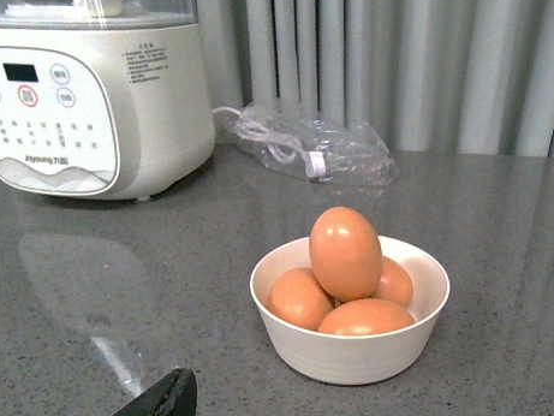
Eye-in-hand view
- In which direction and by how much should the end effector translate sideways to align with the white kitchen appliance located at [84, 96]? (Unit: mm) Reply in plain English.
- The lateral shift required before the jaws line up with the white kitchen appliance located at [84, 96] is 236 millimetres to the left.
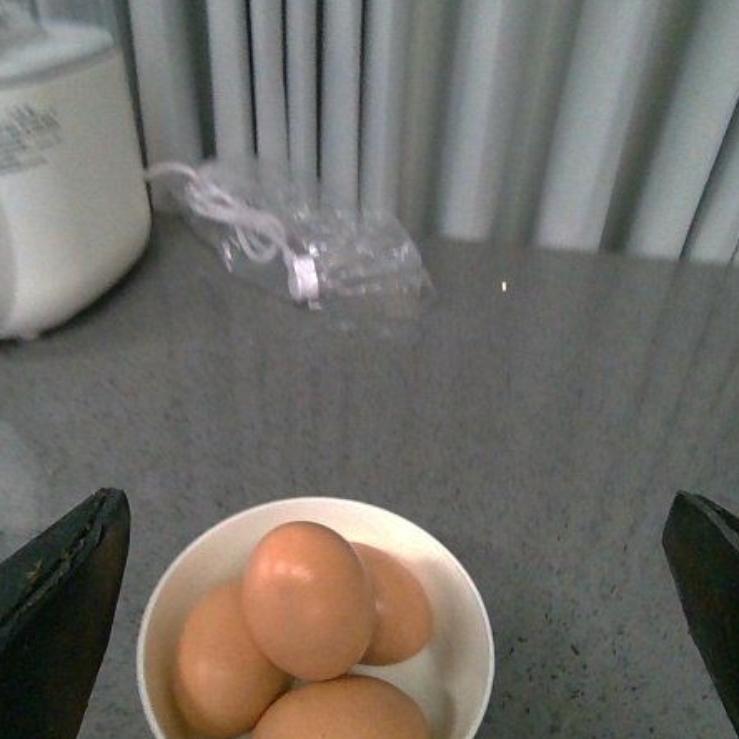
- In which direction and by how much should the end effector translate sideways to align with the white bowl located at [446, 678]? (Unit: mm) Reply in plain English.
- The lateral shift required before the jaws line up with the white bowl located at [446, 678] is 33 millimetres to the right.
